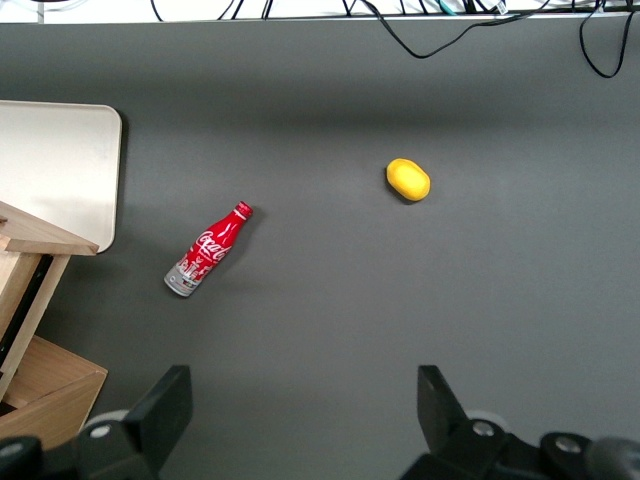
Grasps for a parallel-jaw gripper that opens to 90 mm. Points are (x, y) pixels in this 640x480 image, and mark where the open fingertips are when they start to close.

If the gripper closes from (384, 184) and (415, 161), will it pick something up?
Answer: Yes

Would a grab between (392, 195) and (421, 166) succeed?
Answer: Yes

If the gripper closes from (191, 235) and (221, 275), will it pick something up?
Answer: Yes

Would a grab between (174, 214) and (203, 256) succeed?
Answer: No

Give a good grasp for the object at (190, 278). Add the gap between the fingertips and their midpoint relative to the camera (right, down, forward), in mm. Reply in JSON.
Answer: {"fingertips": [[198, 234], [227, 262]], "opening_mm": 70, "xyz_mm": [-193, 14, 666]}

